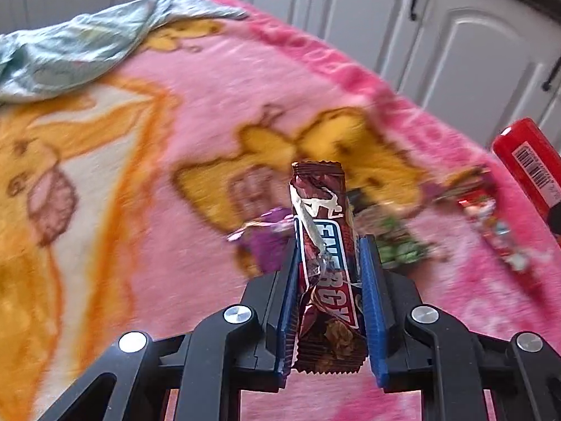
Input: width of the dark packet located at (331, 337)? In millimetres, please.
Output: Somewhere near 18 millimeters.
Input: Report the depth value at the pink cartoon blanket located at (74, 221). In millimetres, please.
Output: Somewhere near 203 millimeters.
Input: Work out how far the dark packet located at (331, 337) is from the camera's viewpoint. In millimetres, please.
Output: 94 millimeters or so.
